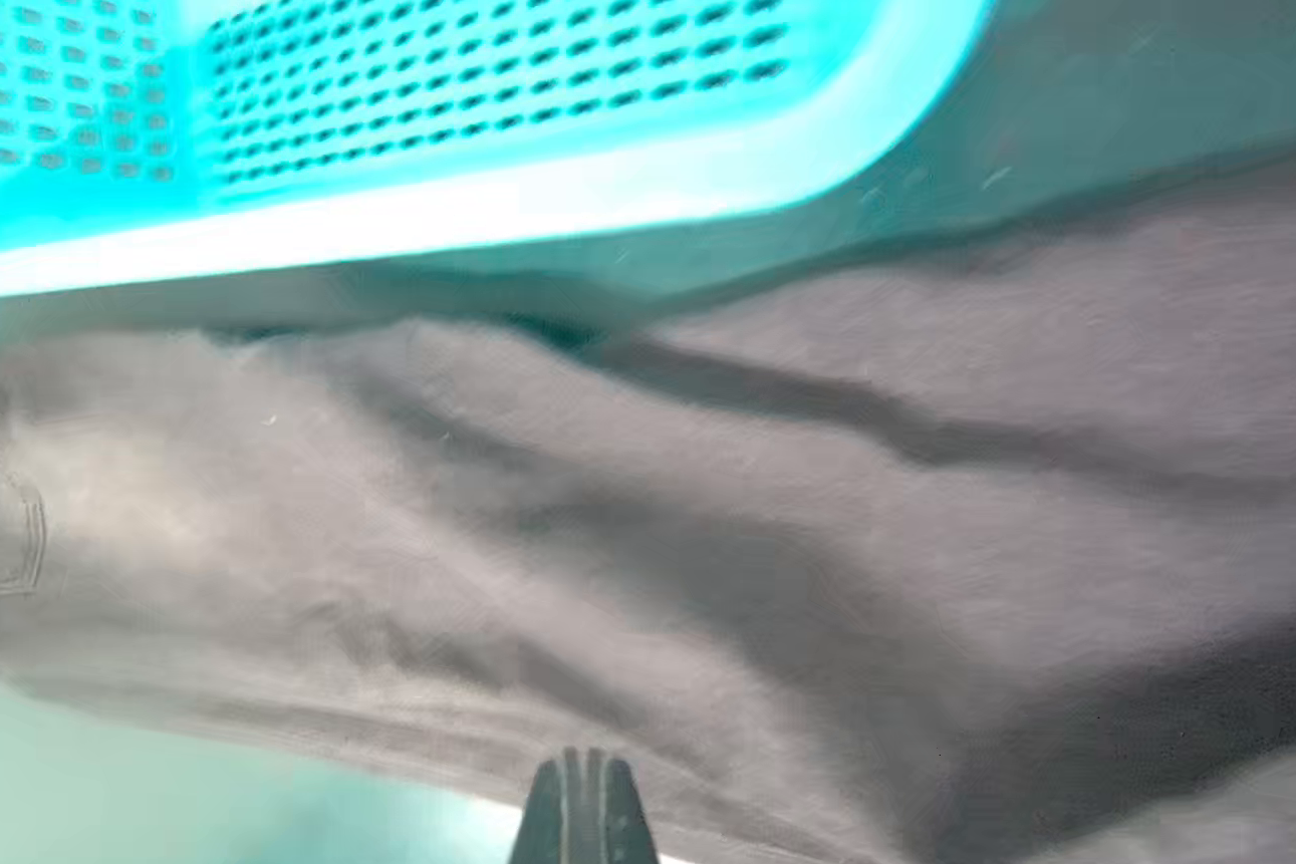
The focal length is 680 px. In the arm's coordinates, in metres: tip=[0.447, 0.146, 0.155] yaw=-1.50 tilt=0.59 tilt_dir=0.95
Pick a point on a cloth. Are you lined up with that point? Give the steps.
Cloth: pixel (889, 422)
Spot straight below the gripper: (757, 554)
Offset right in the image: about 0.036 m
Offset up in the image: about 0.042 m
Image right, in the arm's axes = (cos(yaw), sin(yaw)) = (cos(-1.50), sin(-1.50)) = (0.071, -0.997)
Image up, in the arm's axes = (-sin(yaw), cos(yaw)) = (0.997, 0.071)
Move = offset right * image right + offset up * image up = 0.036 * (0.071, -0.997) + 0.042 * (0.997, 0.071) = (0.044, -0.033) m
Goal = tip + move = (0.447, 0.146) + (0.044, -0.033) = (0.491, 0.113) m
Length of the move = sqrt(0.044^2 + (-0.033)^2) = 0.055 m
Lined up (within 0.02 m)? 0.055 >= 0.02, so no
